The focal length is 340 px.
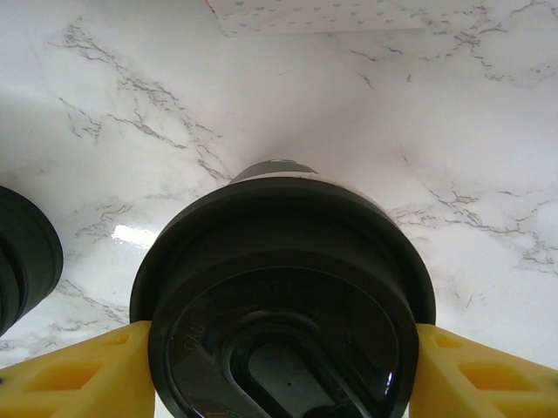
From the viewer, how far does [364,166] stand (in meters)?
0.210

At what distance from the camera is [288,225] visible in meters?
0.082

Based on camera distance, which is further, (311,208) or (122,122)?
(122,122)

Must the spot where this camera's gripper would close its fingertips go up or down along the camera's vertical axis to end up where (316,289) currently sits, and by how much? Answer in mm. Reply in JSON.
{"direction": "up", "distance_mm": 18}

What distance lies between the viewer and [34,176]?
20.7cm

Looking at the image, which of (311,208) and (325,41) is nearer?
(311,208)

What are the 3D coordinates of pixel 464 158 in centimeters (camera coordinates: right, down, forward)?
(11.4, -3.3, 20.9)

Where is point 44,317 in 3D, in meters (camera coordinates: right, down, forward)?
(-0.163, 0.073, 0.236)

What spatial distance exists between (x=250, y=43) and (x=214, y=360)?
0.165 metres

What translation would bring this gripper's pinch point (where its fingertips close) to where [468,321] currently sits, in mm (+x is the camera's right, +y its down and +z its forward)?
(136, 43, 152)

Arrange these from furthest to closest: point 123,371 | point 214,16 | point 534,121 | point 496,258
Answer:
point 496,258
point 534,121
point 214,16
point 123,371

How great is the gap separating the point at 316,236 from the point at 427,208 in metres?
0.164

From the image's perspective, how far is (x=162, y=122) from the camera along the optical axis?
0.199 m

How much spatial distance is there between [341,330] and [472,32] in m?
0.190

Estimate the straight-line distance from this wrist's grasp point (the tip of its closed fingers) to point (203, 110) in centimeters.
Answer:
14.8

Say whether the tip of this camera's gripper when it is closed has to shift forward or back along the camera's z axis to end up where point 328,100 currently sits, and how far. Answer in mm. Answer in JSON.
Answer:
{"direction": "forward", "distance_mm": 104}

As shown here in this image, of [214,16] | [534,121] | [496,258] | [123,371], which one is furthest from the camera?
[496,258]

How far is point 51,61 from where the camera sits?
188 mm

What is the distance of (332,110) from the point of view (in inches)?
7.84

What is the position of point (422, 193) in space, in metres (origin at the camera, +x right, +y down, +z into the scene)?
(0.090, -0.011, 0.215)

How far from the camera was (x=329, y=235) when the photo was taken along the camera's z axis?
0.267ft

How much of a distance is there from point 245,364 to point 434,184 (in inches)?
6.93

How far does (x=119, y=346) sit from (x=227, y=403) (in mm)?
32

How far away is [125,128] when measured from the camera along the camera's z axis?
199mm

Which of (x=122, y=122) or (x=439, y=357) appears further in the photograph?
(x=122, y=122)

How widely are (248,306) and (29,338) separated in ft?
0.795

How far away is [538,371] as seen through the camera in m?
0.066
